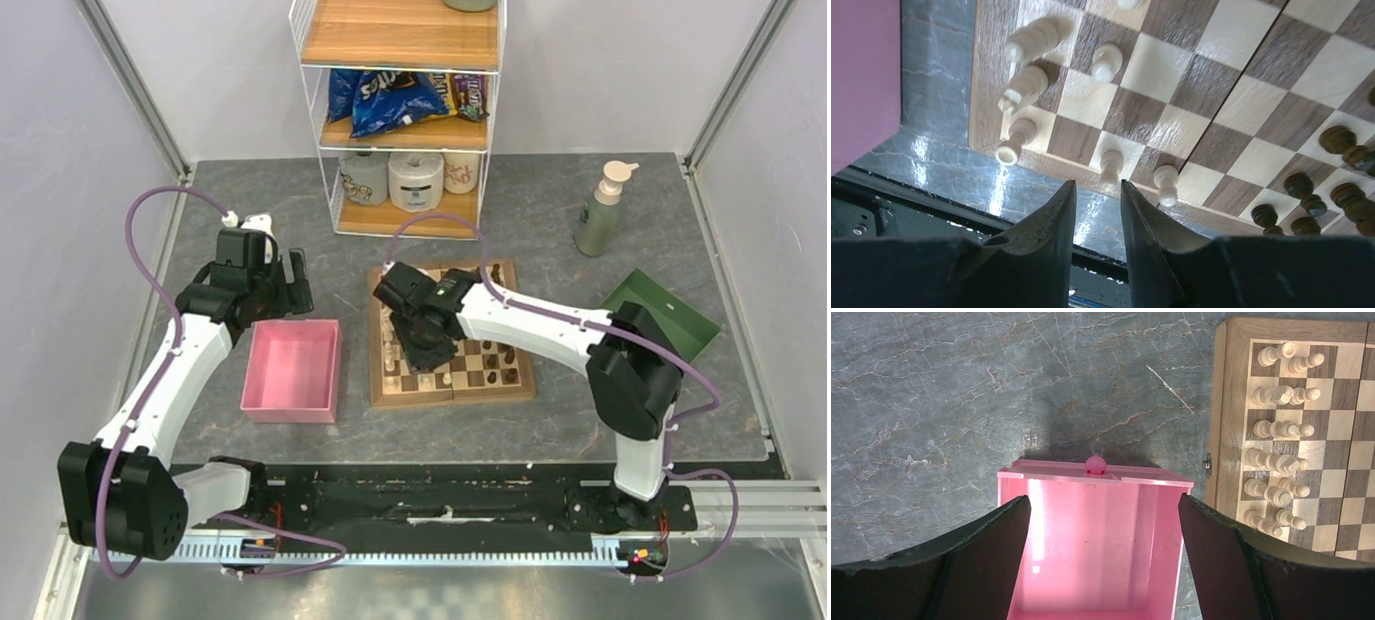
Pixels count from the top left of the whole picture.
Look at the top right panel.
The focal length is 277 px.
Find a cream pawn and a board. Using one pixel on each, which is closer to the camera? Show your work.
Cream pawn: at (1110, 166), depth ~ 17.6 cm
Board: at (1216, 96), depth ~ 15.4 cm
Compare the depths: 15.4 < 17.6
Answer: board
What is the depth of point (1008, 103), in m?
0.130
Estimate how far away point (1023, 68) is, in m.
0.157
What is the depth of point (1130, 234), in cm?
10.3
